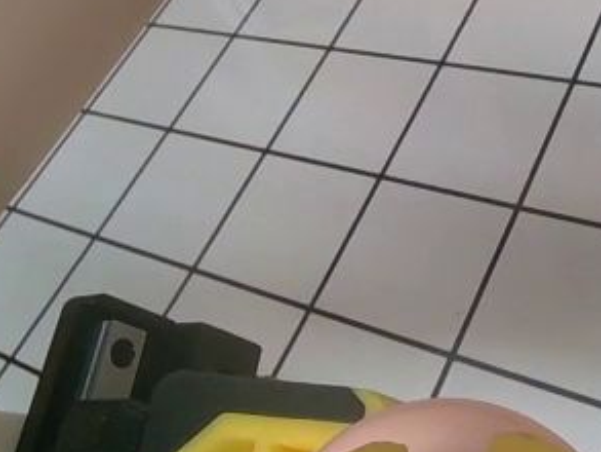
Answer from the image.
Say the depth of the surface at x=44, y=311. Answer in a sentence.
The surface at x=44, y=311 sits about 60.5 cm away.
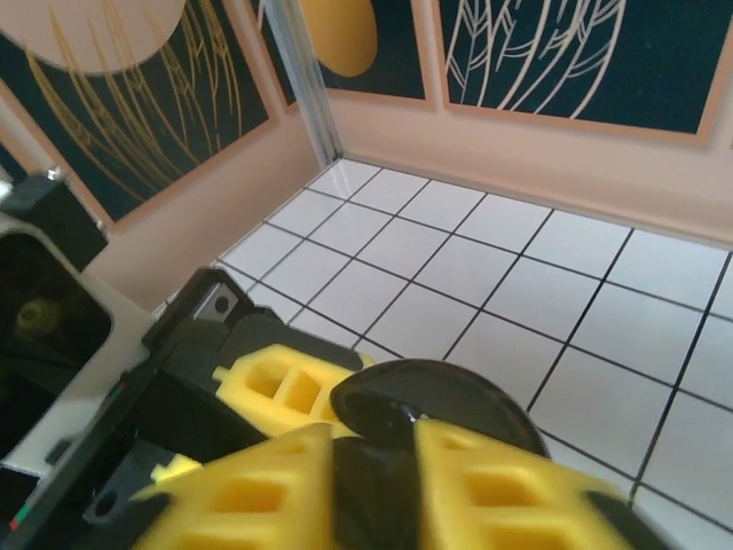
Say the depth of the surface at x=105, y=154. Answer in a sentence.
The surface at x=105, y=154 sits about 60.6 cm away.
